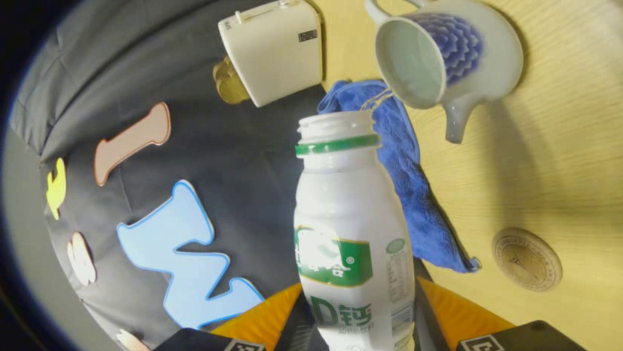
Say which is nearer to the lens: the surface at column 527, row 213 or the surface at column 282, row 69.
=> surface at column 527, row 213
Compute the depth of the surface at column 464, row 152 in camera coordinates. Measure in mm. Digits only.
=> 212
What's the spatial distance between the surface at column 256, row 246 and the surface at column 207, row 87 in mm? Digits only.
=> 480
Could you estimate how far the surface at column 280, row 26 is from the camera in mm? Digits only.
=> 318
